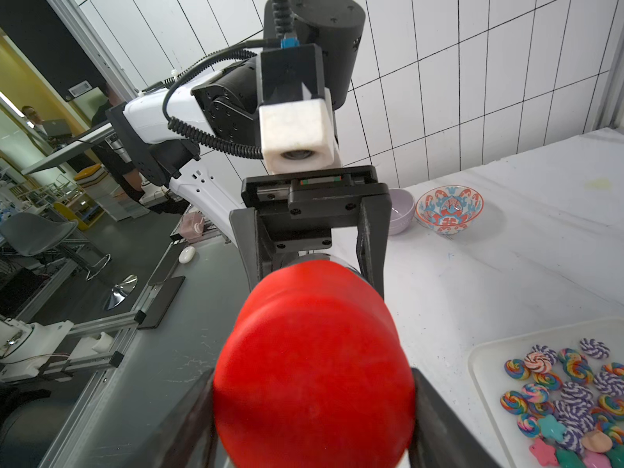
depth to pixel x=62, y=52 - 62.6 cm
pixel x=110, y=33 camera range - 55.1 cm
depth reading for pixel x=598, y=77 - 57.6 cm
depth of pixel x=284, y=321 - 7.6 cm
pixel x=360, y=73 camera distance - 58.2 cm
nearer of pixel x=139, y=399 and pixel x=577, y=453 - pixel x=577, y=453
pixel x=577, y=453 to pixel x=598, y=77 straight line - 70.4 cm
